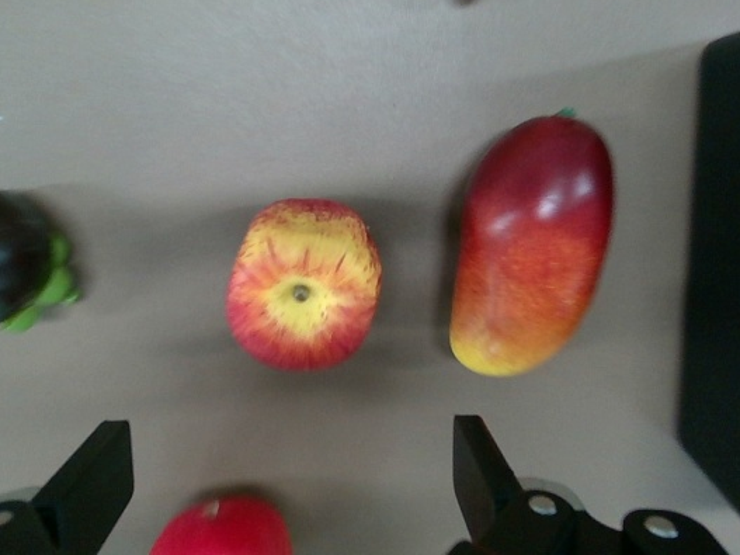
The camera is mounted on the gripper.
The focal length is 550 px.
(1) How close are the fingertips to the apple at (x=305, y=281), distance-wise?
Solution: 6.5 centimeters
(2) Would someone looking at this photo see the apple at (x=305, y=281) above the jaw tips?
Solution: yes
